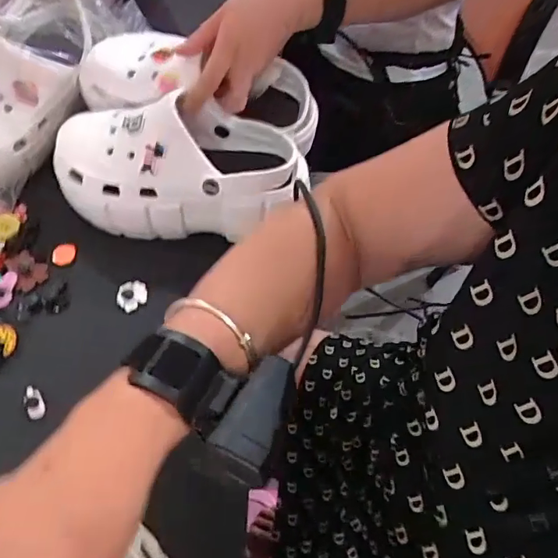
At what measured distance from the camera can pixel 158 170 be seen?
45.2 cm

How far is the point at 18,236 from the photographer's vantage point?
49.5cm

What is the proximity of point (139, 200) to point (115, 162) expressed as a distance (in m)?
0.042

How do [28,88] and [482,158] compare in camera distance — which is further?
[28,88]

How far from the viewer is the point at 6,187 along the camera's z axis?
517 millimetres

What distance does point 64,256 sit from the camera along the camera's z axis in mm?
493

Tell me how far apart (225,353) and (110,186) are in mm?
255

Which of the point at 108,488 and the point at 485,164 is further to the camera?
the point at 485,164

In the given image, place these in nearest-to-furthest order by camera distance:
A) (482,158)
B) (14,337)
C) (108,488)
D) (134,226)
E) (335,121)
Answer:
(108,488) → (482,158) → (14,337) → (134,226) → (335,121)

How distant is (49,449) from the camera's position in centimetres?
23.9

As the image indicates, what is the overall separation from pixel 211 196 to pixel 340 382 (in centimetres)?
28.0

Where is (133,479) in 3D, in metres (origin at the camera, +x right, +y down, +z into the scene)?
(-0.070, 0.097, 0.238)

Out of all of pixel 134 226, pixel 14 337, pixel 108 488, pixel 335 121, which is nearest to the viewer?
pixel 108 488

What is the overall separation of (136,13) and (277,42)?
250mm

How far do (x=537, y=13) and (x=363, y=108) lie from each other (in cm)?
33.1

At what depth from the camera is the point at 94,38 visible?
55.4 cm

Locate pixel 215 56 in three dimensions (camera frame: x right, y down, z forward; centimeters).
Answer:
(-6.0, -21.0, 46.7)

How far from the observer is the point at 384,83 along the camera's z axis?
0.945 meters

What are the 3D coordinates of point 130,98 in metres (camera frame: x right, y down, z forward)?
(-0.148, -0.180, 0.494)

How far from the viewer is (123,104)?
1.631 feet

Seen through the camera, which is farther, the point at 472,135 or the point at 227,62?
the point at 227,62

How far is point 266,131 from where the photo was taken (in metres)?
0.485

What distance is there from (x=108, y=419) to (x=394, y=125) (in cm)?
96.4
